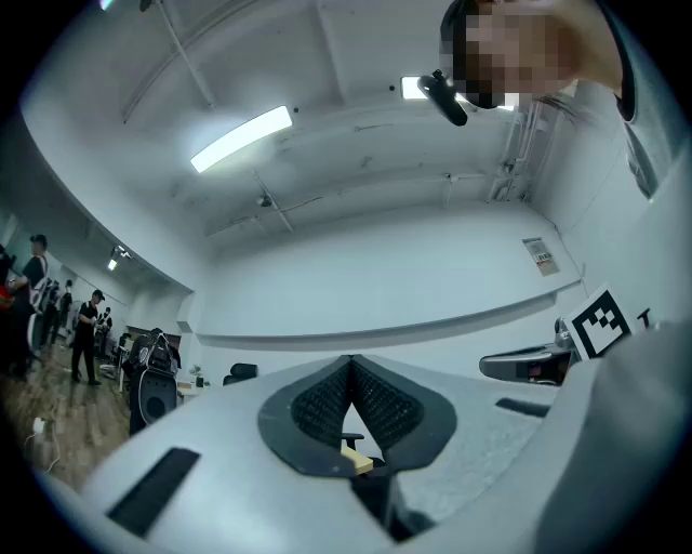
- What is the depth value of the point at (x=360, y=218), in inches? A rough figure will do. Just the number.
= 89
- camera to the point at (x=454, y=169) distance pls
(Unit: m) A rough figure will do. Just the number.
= 1.72
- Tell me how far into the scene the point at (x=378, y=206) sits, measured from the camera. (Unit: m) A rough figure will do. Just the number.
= 2.18
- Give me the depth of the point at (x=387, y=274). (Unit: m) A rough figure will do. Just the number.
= 1.72
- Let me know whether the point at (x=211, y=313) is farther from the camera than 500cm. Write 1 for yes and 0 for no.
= 0
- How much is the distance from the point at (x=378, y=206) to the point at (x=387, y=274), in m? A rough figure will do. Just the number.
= 1.07
